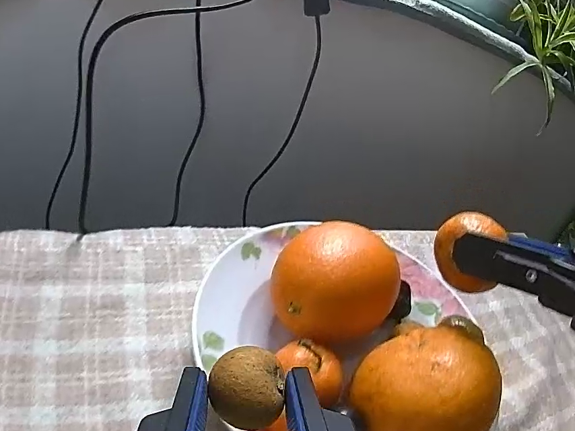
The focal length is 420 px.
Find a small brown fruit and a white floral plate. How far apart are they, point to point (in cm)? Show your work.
Small brown fruit: at (245, 377), depth: about 11.6 cm
White floral plate: at (233, 310), depth: about 21.4 cm
Offset across the image: about 1.2 cm
Depth offset = 21.4 - 11.6 = 9.8 cm
Straight-line distance = sqrt(offset across the image^2 + depth offset^2) = sqrt(1.2^2 + 9.8^2) = 9.9 cm
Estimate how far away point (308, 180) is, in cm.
45.5
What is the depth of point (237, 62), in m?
0.337
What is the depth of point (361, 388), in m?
0.179
